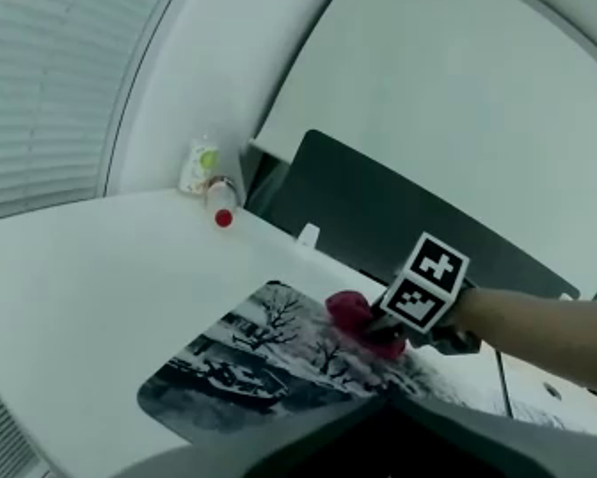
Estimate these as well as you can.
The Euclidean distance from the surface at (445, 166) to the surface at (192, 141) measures 641 mm.
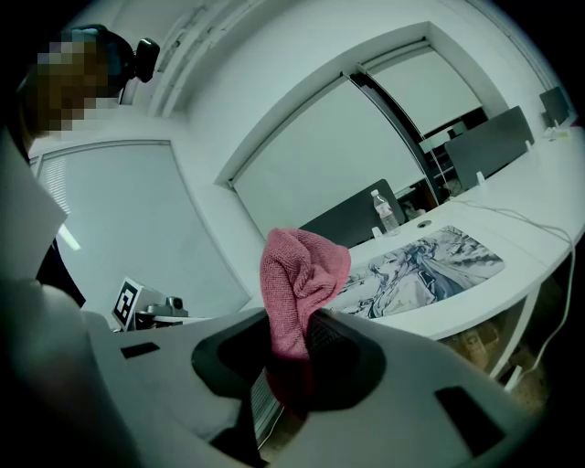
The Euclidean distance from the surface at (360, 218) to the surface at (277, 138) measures 842 mm.
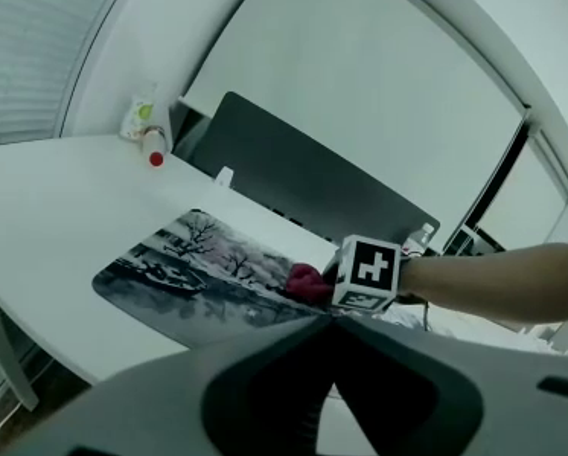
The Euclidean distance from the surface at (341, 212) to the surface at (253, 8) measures 791 mm.
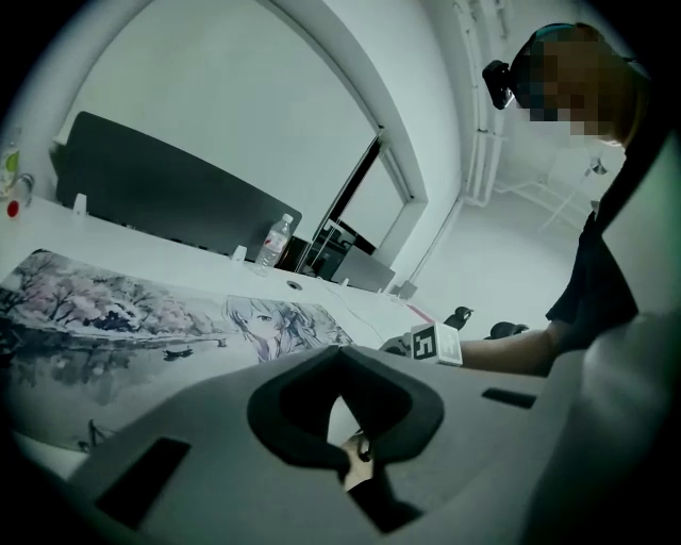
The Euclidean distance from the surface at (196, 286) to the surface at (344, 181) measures 871 mm.
